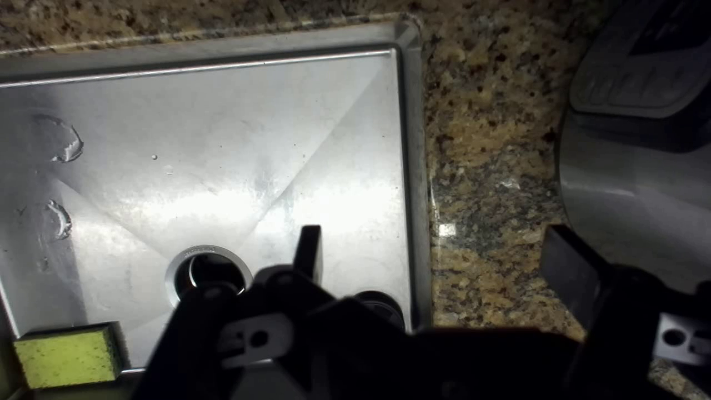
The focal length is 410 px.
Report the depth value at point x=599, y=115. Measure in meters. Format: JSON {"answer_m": 0.219}
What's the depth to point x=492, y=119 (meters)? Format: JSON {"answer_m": 0.316}
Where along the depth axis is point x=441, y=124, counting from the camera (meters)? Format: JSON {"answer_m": 0.317}
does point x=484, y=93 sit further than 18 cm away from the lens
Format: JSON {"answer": true}
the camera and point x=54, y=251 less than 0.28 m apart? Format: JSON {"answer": false}
